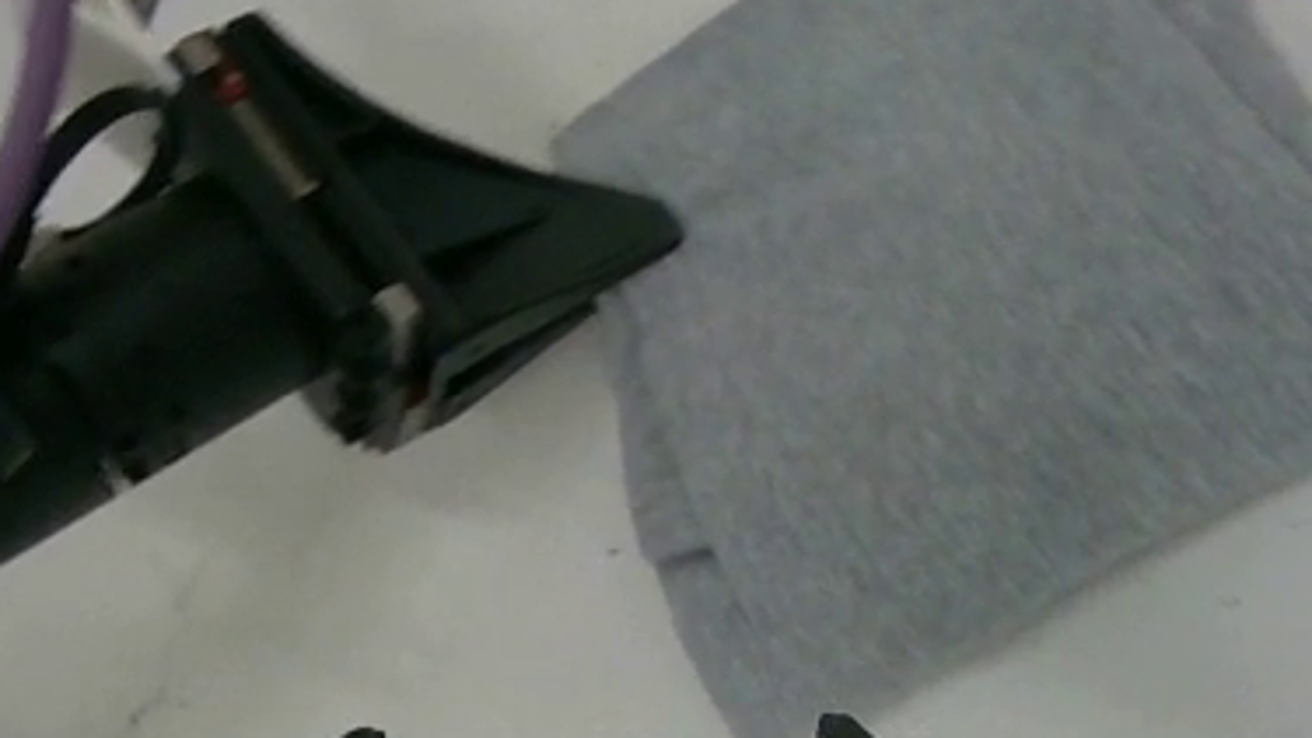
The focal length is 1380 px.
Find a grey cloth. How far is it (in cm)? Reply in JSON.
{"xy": [1033, 285], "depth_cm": 32.1}
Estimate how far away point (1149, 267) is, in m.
0.306
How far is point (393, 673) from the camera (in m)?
0.418
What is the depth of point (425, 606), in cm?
41.5
